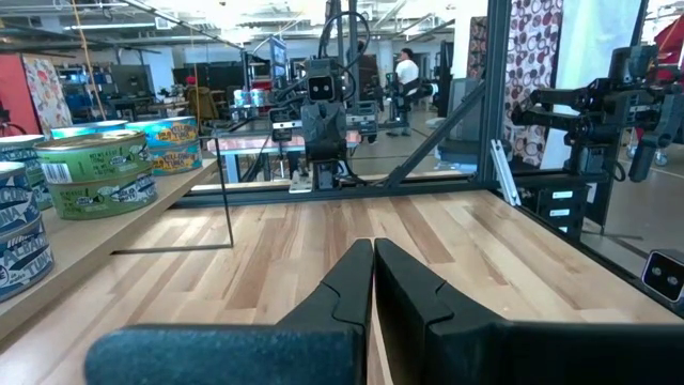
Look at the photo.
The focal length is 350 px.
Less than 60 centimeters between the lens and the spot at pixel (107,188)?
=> Yes
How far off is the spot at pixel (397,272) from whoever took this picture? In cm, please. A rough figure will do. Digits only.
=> 8
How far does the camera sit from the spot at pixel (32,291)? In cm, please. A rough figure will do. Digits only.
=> 19
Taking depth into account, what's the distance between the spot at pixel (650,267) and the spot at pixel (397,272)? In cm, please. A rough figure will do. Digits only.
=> 45
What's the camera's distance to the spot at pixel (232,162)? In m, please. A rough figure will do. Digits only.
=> 1.81
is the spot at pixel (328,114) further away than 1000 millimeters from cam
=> No
